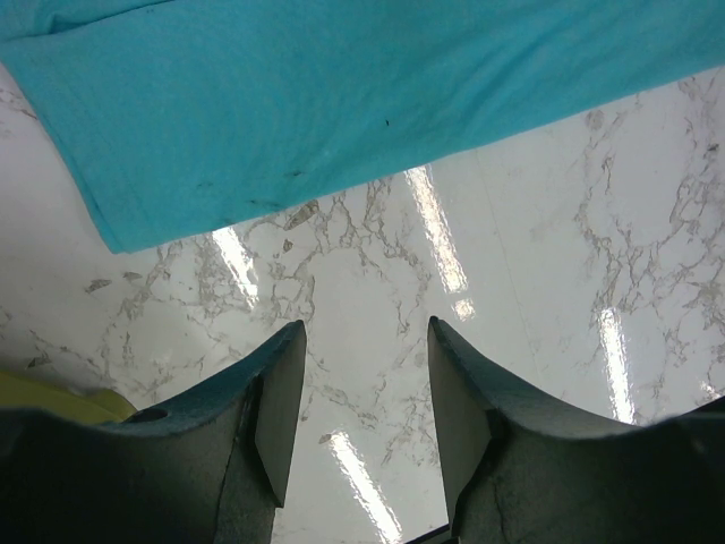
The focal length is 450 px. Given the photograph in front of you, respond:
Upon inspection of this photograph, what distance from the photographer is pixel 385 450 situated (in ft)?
1.120

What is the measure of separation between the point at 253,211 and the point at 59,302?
126mm

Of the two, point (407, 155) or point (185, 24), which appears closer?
point (185, 24)

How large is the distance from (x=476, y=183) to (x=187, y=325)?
20.2cm

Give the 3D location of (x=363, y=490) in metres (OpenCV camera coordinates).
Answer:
(-0.005, 0.172, 0.351)

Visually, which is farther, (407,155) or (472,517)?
(407,155)

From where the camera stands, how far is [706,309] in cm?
35.3

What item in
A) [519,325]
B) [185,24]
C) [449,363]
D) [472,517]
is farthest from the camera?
[519,325]

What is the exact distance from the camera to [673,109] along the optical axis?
0.287m

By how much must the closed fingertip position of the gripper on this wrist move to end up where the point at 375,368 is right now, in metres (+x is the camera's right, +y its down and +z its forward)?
(0.006, 0.048, 0.165)

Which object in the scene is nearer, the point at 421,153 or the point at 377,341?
the point at 421,153

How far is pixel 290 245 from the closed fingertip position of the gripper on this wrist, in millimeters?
136

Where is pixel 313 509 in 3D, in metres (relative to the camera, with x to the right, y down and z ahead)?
(-0.044, 0.186, 0.349)

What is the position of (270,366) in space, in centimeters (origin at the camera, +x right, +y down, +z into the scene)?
(-2.2, 2.1, 10.1)

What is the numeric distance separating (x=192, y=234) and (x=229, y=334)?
7.0cm

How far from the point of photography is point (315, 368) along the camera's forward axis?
305mm

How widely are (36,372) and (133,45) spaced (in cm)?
20.0

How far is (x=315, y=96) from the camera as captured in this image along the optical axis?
0.244m

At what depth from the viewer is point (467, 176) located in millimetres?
277

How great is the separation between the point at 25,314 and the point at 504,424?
290 millimetres

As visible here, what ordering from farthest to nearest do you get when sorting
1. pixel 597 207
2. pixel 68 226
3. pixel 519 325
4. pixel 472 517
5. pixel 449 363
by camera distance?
1. pixel 519 325
2. pixel 597 207
3. pixel 68 226
4. pixel 449 363
5. pixel 472 517

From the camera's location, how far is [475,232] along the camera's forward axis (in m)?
0.292

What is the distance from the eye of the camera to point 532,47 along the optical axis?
255 millimetres

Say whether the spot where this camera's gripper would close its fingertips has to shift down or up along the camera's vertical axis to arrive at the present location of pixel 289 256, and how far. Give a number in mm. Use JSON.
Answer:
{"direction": "up", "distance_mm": 29}

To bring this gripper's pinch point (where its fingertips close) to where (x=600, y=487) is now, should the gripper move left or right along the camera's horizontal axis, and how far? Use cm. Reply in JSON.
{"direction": "right", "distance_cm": 2.5}

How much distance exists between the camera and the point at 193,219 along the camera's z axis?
0.828 feet

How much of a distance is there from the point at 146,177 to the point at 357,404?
0.663 feet
